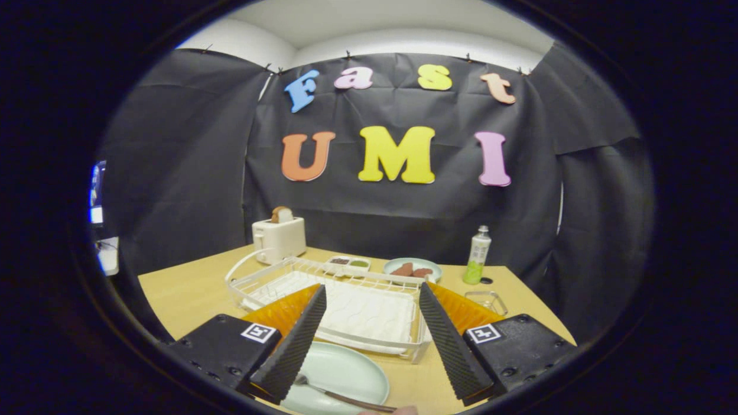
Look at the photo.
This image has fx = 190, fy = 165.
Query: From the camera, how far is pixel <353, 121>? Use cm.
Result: ~86.6 cm
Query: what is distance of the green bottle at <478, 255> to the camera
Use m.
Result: ~0.500 m
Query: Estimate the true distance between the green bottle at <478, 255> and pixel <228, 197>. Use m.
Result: ~1.199 m
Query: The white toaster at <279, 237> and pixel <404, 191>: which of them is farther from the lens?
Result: pixel <404, 191>
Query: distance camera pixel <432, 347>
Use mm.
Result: ~236 mm
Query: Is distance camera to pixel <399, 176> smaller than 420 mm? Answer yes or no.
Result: no
